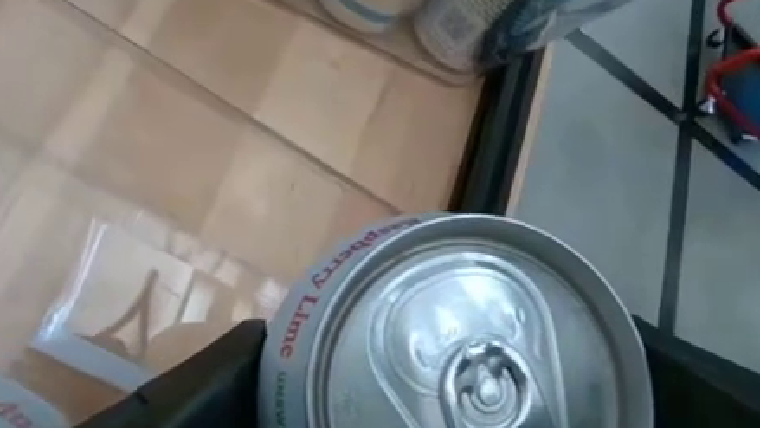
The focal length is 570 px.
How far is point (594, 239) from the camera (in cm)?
153.1
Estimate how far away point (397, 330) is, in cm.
8.8
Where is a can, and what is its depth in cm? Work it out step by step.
Location: (457, 385)
Edge pixels: (260, 389), (649, 392)
Span in the image = sqrt((649 - 260)^2 + (392 - 389)^2) = 389 px
Real span: about 6.1 cm
Depth = focal length * real span / span in the image = 570 * 6.1 / 389 = 8.9 cm
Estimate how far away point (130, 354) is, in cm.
19.1
